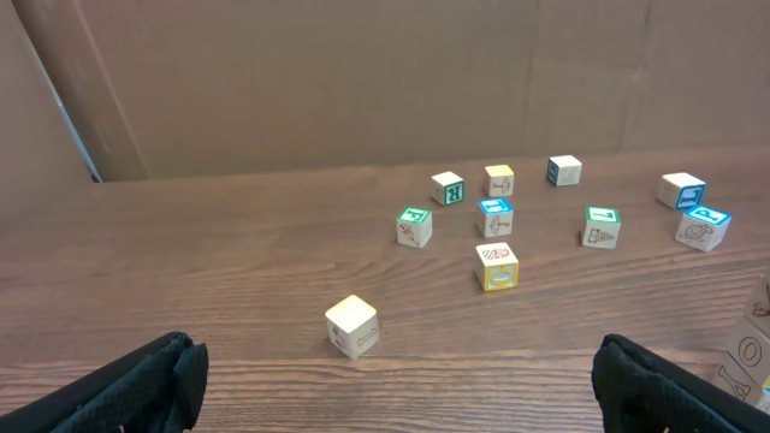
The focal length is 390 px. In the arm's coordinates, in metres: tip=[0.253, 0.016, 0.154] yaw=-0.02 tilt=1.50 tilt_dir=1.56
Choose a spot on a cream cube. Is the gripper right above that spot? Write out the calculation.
Cream cube: pixel (751, 350)
Going straight down, the gripper lands: below the picture
Offset right in the picture ≈ 0.204 m
Offset up in the picture ≈ 0.091 m
Picture right, in the arm's axes = (cos(yaw), sin(yaw)) = (cos(-0.02), sin(-0.02)) = (1.000, -0.020)
Picture up, in the arm's axes = (-sin(yaw), cos(yaw)) = (0.020, 1.000)
Move = offset right · picture right + offset up · picture up = 0.204 · (1.000, -0.020) + 0.091 · (0.020, 1.000) = (0.206, 0.087) m
Target = tip + move = (0.253, 0.016) + (0.206, 0.087) = (0.459, 0.103) m
Length of the move = √(0.206² + 0.087²) = 0.224 m
Lined up (within 0.02 m)? 0.224 ≥ 0.02, so no
